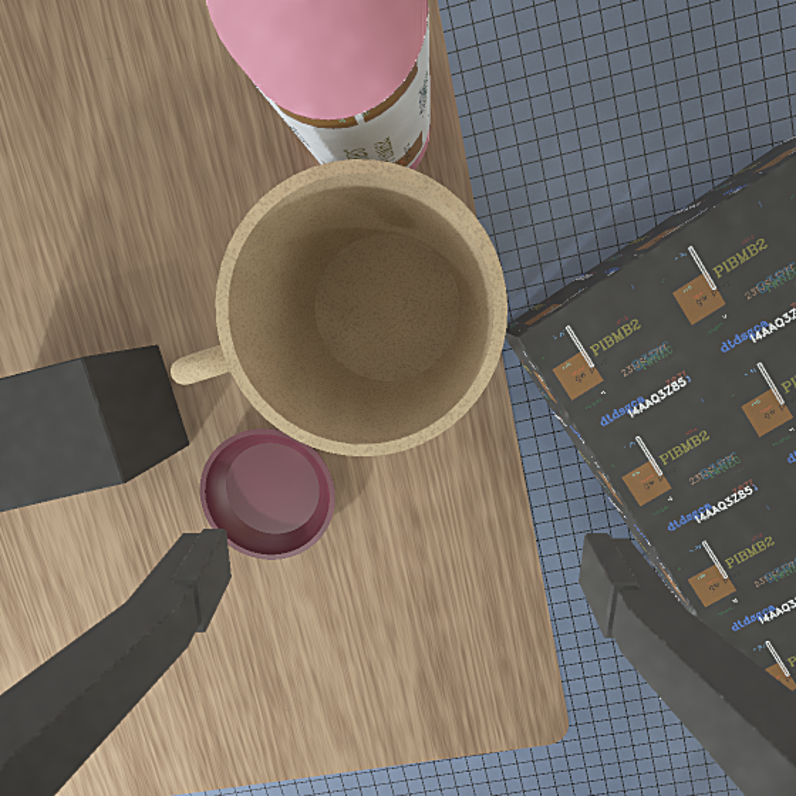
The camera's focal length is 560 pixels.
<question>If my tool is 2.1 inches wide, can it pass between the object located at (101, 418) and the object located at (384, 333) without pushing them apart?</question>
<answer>no</answer>
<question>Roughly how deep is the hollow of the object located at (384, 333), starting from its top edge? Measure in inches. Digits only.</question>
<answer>4.1</answer>
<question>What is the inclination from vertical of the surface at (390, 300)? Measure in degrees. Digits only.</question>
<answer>90</answer>
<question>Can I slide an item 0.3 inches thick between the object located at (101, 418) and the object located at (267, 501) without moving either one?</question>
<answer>yes</answer>
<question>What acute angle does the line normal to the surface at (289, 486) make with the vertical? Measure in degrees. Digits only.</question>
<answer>0</answer>
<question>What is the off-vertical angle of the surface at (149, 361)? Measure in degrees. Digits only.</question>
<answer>0</answer>
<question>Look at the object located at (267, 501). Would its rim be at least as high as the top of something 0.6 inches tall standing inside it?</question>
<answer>no</answer>
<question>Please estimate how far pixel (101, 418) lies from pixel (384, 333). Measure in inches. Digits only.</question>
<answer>5.1</answer>
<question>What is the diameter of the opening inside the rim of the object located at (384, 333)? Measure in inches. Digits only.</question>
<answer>3.2</answer>
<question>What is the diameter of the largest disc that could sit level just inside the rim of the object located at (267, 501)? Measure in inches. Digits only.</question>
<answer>2.5</answer>
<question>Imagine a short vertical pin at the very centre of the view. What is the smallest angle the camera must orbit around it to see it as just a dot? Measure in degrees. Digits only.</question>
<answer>11</answer>
